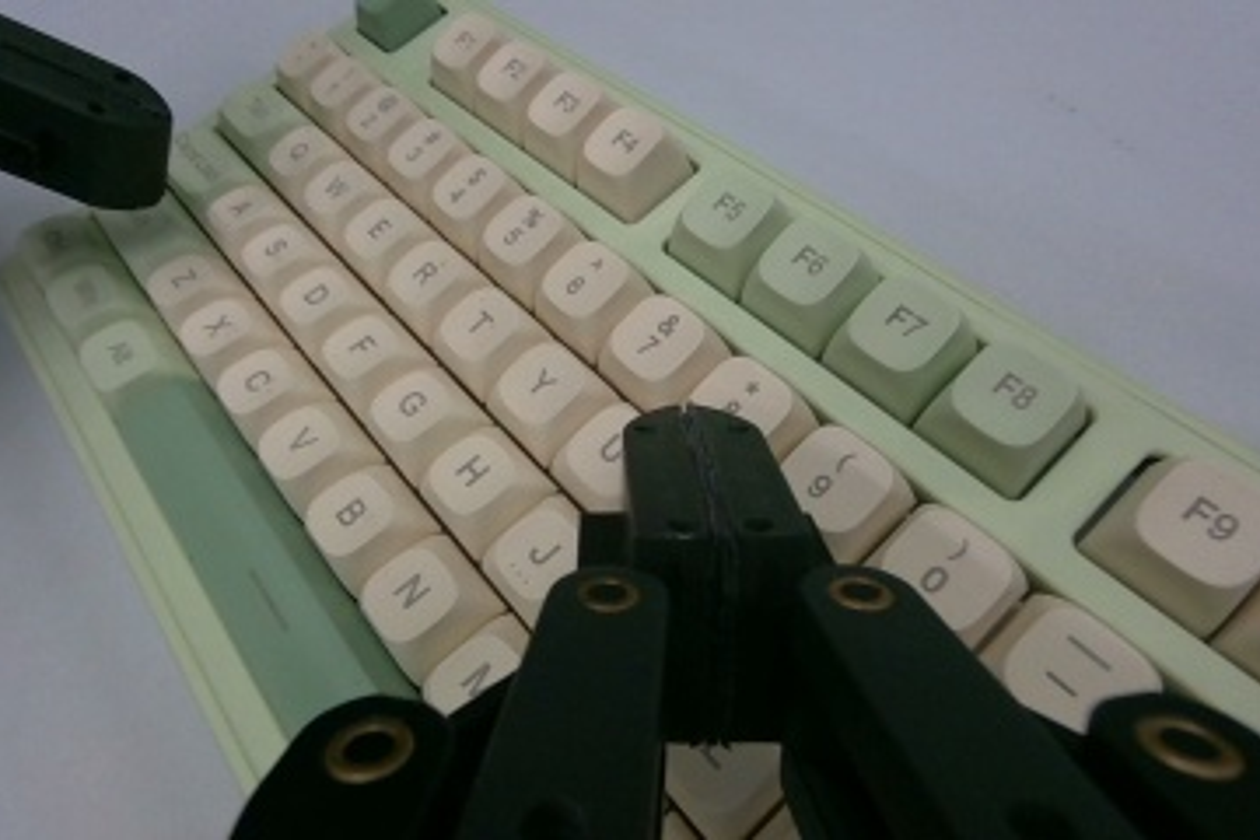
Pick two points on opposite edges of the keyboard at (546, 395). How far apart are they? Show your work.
Real size ≈ 21.3 cm
Edges: (48, 386), (1175, 407)
Size in pixels = √((1175 − 48)² + (407 − 386)²) = 1127 px
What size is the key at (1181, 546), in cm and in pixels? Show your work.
Real size ≈ 1.9 cm
Edges: (1144, 597), (1234, 476)
Size in pixels = √((1234 − 1144)² + (597 − 476)²) = 151 px
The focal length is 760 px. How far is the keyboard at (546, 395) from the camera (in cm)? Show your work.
Distance from the camera = focal length × real size / size in pixels = 760 × 21.3 / 1127 = 14.4 cm
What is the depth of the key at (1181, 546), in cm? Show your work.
Distance from the camera = focal length × real size / size in pixels = 760 × 1.9 / 151 = 9.6 cm
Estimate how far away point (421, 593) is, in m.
0.117
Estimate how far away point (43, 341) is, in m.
0.170
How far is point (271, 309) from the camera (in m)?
0.158
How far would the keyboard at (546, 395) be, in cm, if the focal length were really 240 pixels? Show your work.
Distance from the camera = focal length × real size / size in pixels = 240 × 21.3 / 1127 = 4.5 cm
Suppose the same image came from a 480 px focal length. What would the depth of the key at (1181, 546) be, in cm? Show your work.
Distance from the camera = focal length × real size / size in pixels = 480 × 1.9 / 151 = 6.0 cm
